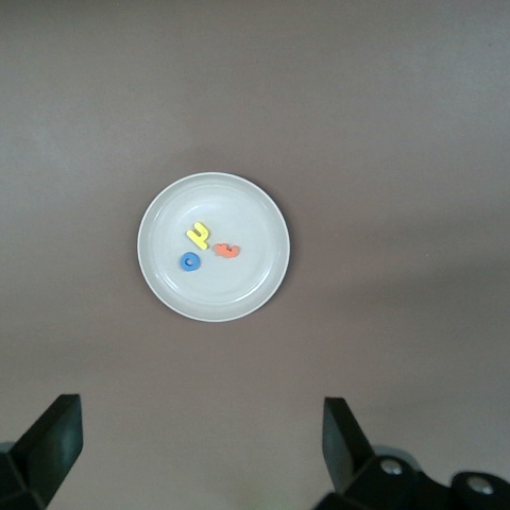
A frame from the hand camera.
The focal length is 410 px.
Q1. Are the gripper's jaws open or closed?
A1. Open

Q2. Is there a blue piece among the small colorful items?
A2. Yes, there is.

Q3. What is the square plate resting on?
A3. The plate is actually round, and it rests on a plain grayish-brown surface.

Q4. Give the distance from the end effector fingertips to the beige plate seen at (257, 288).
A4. About 15.6 inches

